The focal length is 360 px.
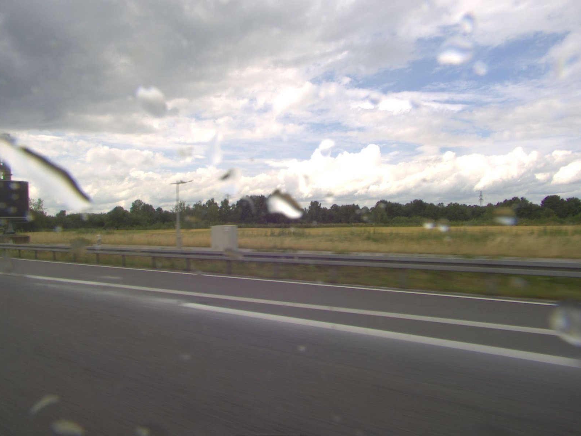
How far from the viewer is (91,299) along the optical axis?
25.0 ft

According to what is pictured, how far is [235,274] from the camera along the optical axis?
41.9 ft

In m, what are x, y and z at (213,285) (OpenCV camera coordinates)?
(-2.12, 1.78, 9.62)

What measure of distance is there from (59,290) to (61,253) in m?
12.6

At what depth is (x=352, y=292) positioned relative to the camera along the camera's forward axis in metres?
8.70

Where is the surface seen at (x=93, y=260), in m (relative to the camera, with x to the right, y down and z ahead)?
(-10.14, 2.08, 17.77)

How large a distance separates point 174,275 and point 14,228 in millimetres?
25769

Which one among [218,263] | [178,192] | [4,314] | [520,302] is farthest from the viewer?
[178,192]

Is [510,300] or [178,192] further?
[178,192]

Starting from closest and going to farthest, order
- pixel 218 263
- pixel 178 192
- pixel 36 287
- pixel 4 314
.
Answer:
pixel 4 314
pixel 36 287
pixel 218 263
pixel 178 192

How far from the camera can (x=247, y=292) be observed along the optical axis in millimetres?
8601

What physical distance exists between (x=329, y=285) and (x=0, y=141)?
32187 mm

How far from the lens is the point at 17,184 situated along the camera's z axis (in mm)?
29132

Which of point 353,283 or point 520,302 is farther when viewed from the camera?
point 353,283

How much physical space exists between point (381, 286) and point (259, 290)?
3.66 meters

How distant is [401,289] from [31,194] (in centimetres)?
3245

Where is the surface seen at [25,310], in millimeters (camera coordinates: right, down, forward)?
(-5105, 1701, 6573)

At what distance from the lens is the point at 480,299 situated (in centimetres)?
795

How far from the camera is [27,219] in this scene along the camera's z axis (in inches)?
1171

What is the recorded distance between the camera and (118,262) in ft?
53.3

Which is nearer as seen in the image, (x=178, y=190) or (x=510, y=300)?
(x=510, y=300)

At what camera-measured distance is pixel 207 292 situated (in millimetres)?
8571

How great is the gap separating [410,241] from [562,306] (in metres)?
26.7
